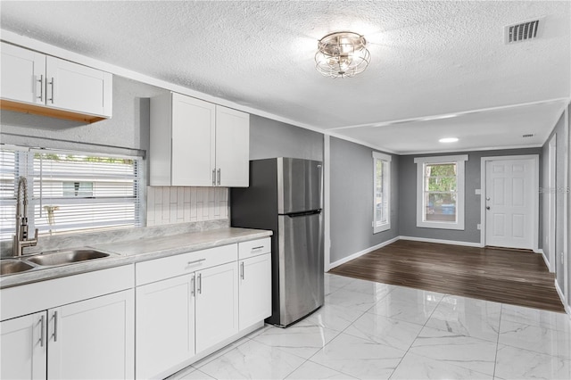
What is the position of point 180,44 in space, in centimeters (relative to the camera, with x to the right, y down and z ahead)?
(-70, -97, 220)

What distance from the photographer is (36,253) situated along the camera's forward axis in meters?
2.11

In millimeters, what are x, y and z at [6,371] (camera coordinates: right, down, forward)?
(-1315, 857, 1560)

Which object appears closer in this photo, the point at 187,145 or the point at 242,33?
the point at 242,33

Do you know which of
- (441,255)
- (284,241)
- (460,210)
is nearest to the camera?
(284,241)

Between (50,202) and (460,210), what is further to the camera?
(460,210)

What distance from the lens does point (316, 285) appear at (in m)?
3.53

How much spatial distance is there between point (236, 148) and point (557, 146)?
4130 millimetres

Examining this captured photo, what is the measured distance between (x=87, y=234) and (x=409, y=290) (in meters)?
3.69

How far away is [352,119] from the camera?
4.46 meters

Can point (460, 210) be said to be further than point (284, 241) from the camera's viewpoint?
Yes

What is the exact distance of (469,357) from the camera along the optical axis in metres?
2.57

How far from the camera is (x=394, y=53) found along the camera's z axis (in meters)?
2.32

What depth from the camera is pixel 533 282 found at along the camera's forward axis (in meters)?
4.53

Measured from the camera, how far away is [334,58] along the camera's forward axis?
2180mm

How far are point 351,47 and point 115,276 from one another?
202 centimetres

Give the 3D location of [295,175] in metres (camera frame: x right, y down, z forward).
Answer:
(0.10, -0.14, 3.24)

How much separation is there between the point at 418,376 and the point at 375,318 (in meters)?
1.05

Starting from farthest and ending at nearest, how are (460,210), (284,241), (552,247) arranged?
(460,210) → (552,247) → (284,241)

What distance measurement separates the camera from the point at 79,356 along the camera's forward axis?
179 centimetres

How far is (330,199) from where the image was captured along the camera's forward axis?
5379mm

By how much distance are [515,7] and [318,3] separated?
104cm

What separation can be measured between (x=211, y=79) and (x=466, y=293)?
3.84m
